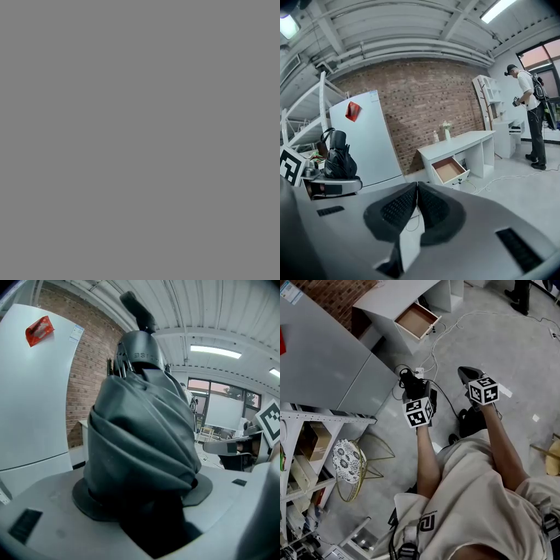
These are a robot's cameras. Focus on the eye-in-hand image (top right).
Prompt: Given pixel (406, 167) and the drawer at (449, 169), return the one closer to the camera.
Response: the drawer at (449, 169)

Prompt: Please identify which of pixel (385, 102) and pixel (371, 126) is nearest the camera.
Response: pixel (371, 126)

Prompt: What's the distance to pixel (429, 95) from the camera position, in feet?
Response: 4.6 feet

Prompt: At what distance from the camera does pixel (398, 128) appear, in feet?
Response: 4.2 feet

